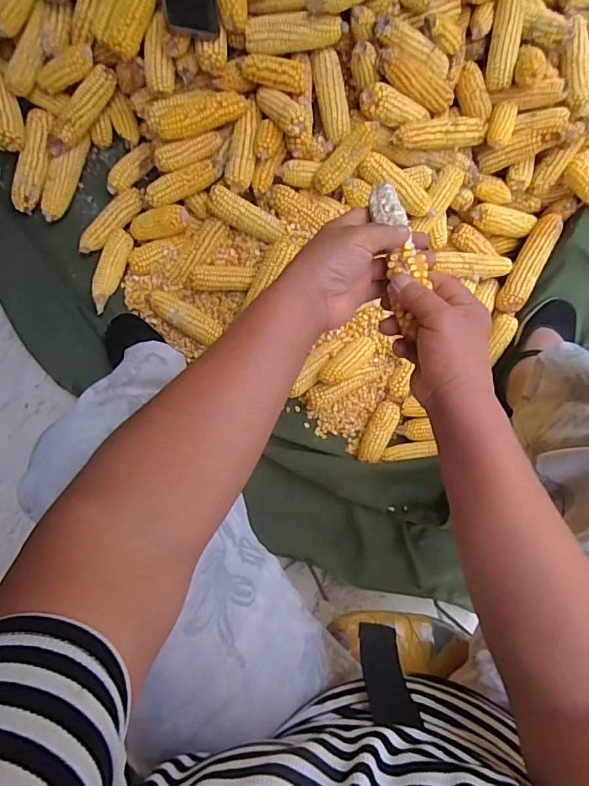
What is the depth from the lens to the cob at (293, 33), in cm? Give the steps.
Opposite edges: (245, 38), (341, 28)
Actual size parallel to the image plane: about 14.0 cm
Apparent size = sqrt((341 - 245)^2 + (38 - 28)^2) = 97 px
Focal length: about 460 px
Distance from the camera = focal length * actual size / apparent size = 460 * 14.0 / 97 = 66.4 cm
